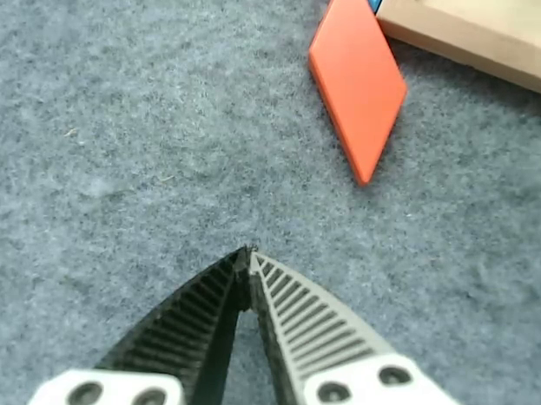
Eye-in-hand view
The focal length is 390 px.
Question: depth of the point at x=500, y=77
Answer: about 130 mm

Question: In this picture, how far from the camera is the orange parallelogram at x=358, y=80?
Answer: about 128 mm

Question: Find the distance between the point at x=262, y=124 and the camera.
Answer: about 137 mm

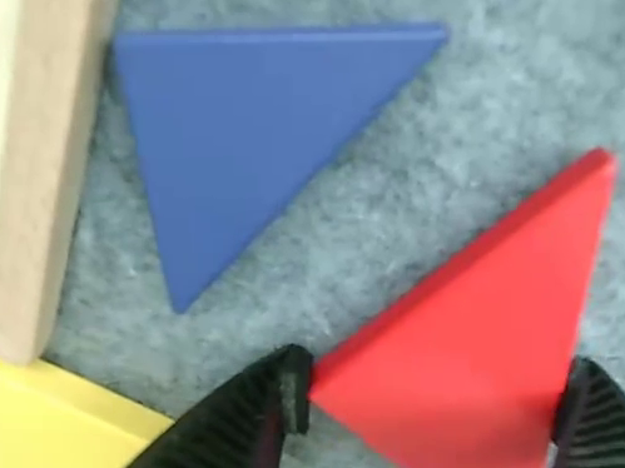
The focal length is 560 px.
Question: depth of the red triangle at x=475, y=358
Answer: about 96 mm

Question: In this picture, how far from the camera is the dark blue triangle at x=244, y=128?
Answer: about 87 mm

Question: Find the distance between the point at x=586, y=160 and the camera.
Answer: about 86 mm

